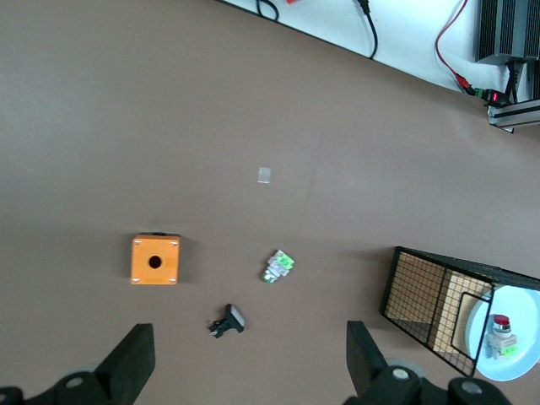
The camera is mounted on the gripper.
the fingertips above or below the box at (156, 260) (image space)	below
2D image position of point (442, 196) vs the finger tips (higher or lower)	higher
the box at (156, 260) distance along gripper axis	37.9 cm
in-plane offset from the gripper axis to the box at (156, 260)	left 18.6 cm and down 6.2 cm
